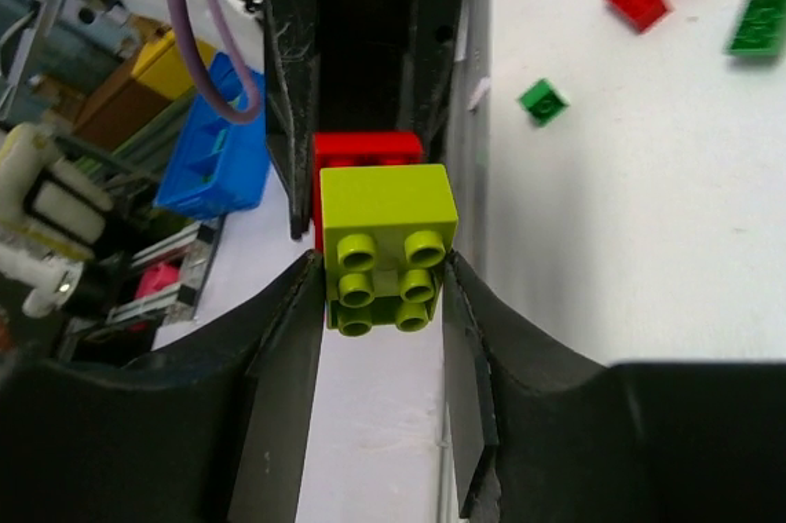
To crop this photo so the small green lego at (764, 26) is cut out but the small green brick at (541, 99) stays in, which side should be trimmed: right or left?
Options: left | right
=> right
To put the small green lego at (764, 26) dead centre, is aiming the camera a bit more to the left the correct fix?
Options: yes | no
=> no
